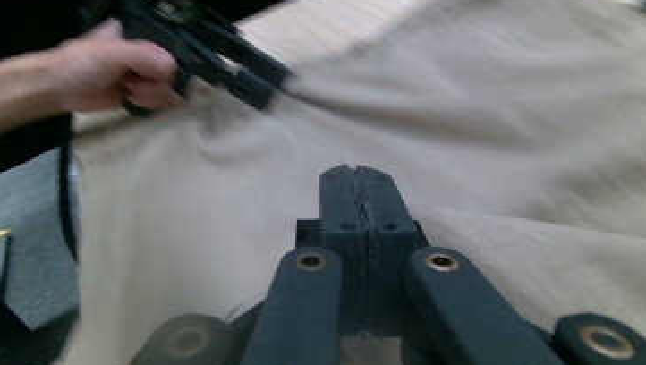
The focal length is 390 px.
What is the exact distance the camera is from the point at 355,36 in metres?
0.40

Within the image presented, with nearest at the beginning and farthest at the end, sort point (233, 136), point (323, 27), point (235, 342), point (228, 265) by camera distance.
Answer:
1. point (235, 342)
2. point (228, 265)
3. point (233, 136)
4. point (323, 27)

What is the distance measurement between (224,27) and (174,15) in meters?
0.05

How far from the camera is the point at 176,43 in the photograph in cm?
28.4

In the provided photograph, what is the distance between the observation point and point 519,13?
0.35 metres

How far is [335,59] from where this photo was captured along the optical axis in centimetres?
37.5

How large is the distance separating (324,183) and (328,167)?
0.16 meters

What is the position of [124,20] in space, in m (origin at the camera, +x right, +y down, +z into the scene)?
(-0.150, -0.123, 0.288)

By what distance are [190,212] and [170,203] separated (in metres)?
0.02

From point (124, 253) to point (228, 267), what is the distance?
8.1 centimetres

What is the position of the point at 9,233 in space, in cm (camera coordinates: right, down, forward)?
(-102.9, 16.8, 125.8)

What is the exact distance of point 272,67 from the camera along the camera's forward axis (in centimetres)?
33.5

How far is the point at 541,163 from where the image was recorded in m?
0.24

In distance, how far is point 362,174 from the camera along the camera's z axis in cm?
13.4

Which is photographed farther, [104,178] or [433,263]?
[104,178]

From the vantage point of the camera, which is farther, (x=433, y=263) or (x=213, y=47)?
(x=213, y=47)

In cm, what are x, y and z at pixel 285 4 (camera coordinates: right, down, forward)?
(-4.8, -22.9, 49.3)

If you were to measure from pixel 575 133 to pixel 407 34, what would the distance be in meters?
0.19

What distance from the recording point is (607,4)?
34.4cm

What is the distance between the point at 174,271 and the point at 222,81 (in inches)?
5.79

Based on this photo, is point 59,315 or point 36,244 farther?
point 36,244

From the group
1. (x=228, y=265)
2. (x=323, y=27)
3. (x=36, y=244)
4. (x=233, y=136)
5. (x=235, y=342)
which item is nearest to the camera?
(x=235, y=342)

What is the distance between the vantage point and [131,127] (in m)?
0.36
